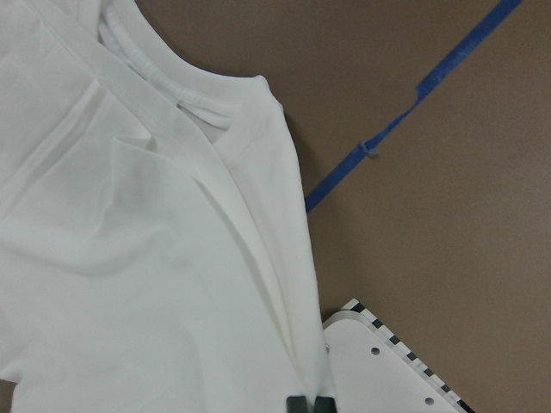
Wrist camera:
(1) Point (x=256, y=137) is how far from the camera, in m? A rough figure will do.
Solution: 0.29
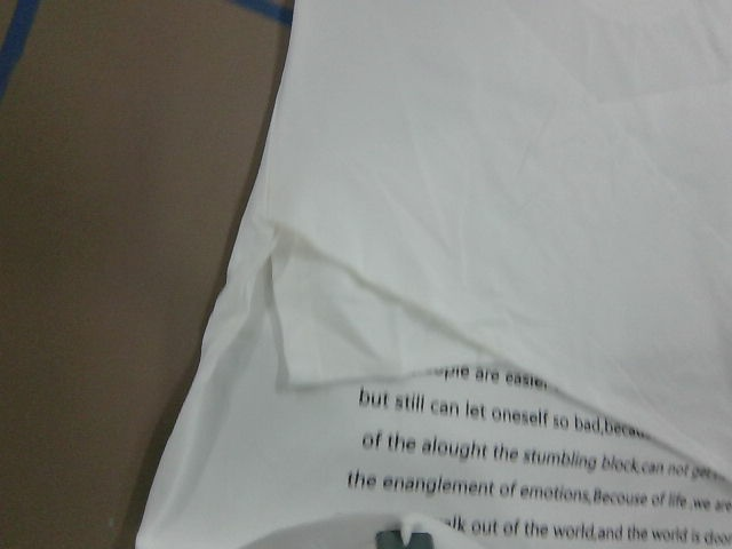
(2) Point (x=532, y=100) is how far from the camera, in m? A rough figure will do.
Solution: 0.36
